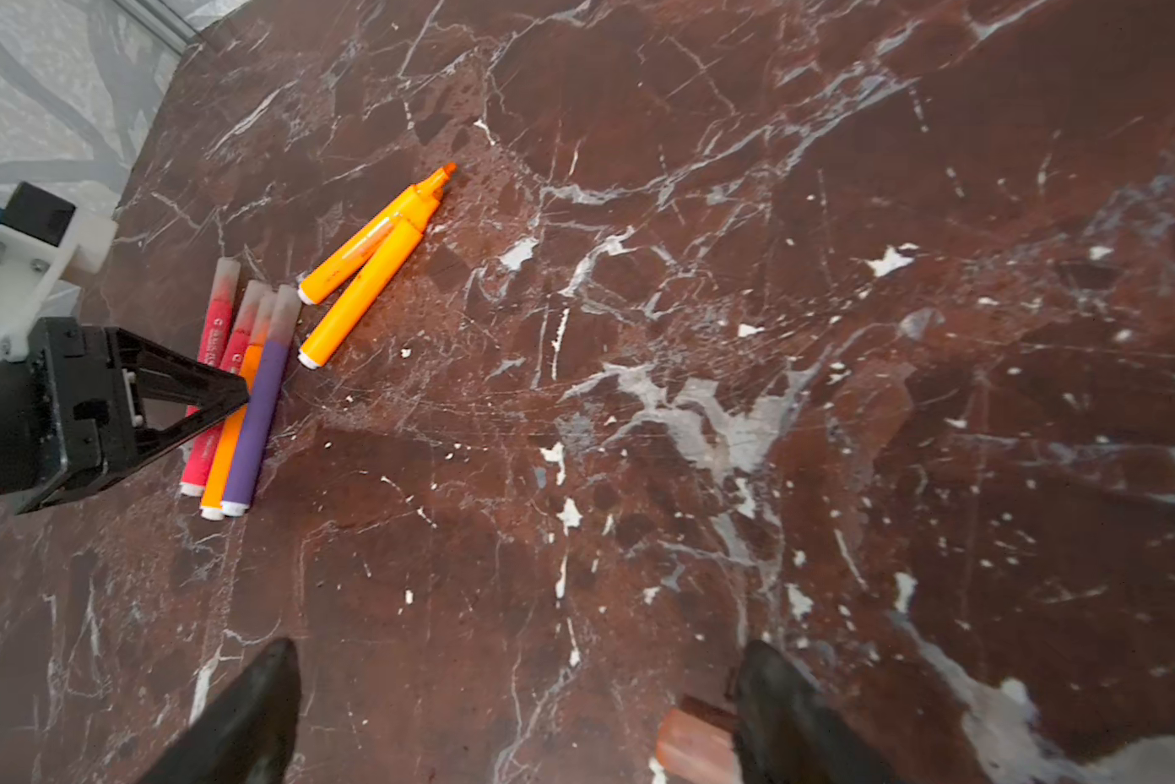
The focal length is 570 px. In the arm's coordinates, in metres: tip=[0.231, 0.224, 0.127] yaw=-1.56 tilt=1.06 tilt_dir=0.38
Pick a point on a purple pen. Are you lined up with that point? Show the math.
Purple pen: at (286, 308)
Where the gripper would land if lowered straight down: (702, 661)
Gap right in the picture ≈ -0.230 m
Gap up in the picture ≈ 0.188 m
Picture right, in the arm's axes = (cos(yaw), sin(yaw)) = (cos(-1.56), sin(-1.56)) = (0.011, -1.000)
Picture up, in the arm's axes = (-sin(yaw), cos(yaw)) = (1.000, 0.011)
Move = gap right * picture right + gap up * picture up = -0.230 * (0.011, -1.000) + 0.188 * (1.000, 0.011) = (0.185, 0.232) m
Goal = tip + move = (0.231, 0.224) + (0.185, 0.232) = (0.416, 0.456) m
Length of the move = sqrt(0.185^2 + 0.232^2) = 0.297 m
Lined up (within 0.02 m)? 0.297 >= 0.02, so no
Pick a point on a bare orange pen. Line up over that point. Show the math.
Bare orange pen: at (381, 245)
Where the gripper would land if lowered straight down: (702, 661)
Gap right in the picture ≈ -0.145 m
Gap up in the picture ≈ 0.199 m
Picture right, in the arm's axes = (cos(yaw), sin(yaw)) = (cos(-1.56), sin(-1.56)) = (0.011, -1.000)
Picture up, in the arm's axes = (-sin(yaw), cos(yaw)) = (1.000, 0.011)
Move = gap right * picture right + gap up * picture up = -0.145 * (0.011, -1.000) + 0.199 * (1.000, 0.011) = (0.197, 0.147) m
Goal = tip + move = (0.231, 0.224) + (0.197, 0.147) = (0.428, 0.371) m
Length of the move = sqrt(0.197^2 + 0.147^2) = 0.246 m
Lined up already (within 0.02 m)? 0.246 >= 0.02, so no
